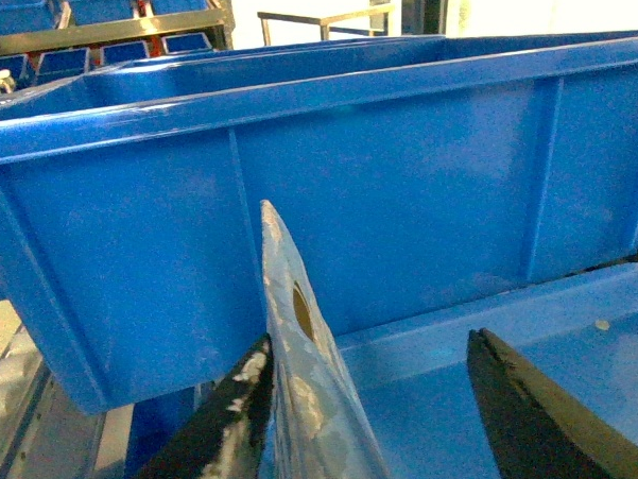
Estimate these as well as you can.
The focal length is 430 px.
Pixel (437, 92) sits 228 mm from the camera.
Measured from the camera, pixel (549, 311) is 290 mm away.
The range from the camera to pixel (568, 250) is 309 mm.
From the lens, pixel (153, 89) is about 541 mm away.
